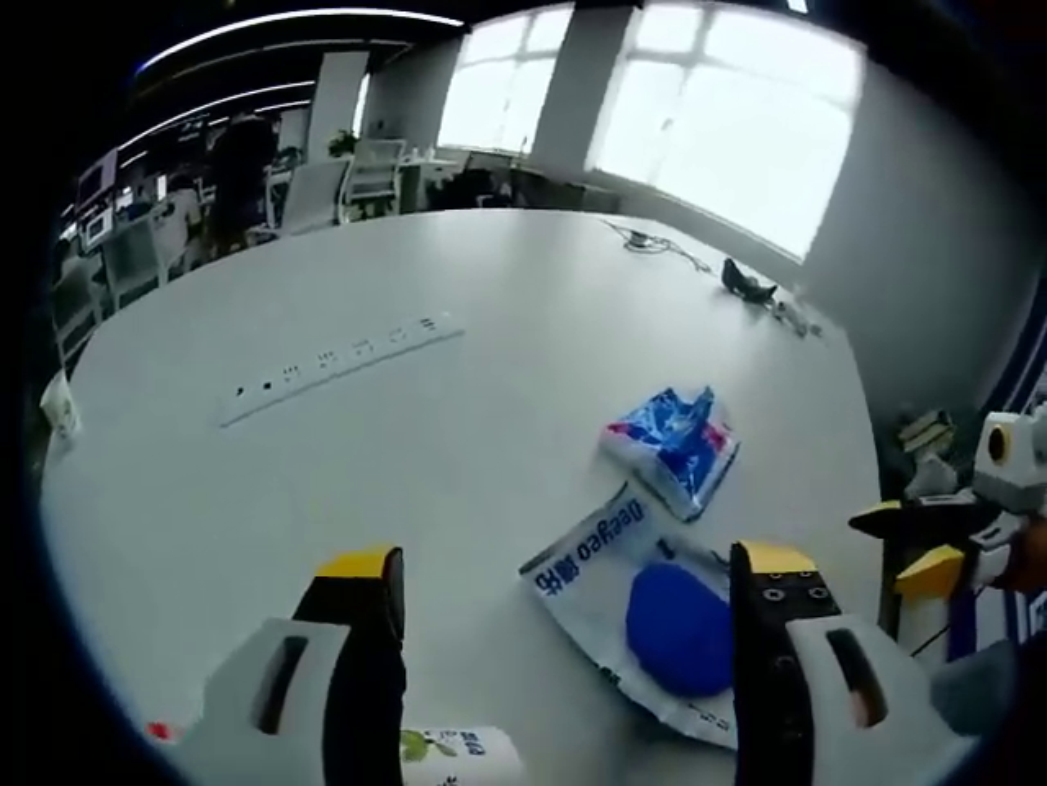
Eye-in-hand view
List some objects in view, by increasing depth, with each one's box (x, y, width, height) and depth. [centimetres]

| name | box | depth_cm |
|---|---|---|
| blue round object | [627, 563, 106, 133] | 17.0 |
| blue and white packet | [519, 483, 219, 267] | 19.5 |
| blue and white packet | [600, 386, 139, 135] | 28.2 |
| white power strip | [219, 313, 246, 114] | 28.8 |
| black plastic object | [721, 257, 56, 48] | 85.9 |
| black cable | [602, 219, 110, 54] | 105.7 |
| white office chair | [268, 160, 80, 77] | 125.6 |
| white office chair | [339, 139, 67, 84] | 215.2 |

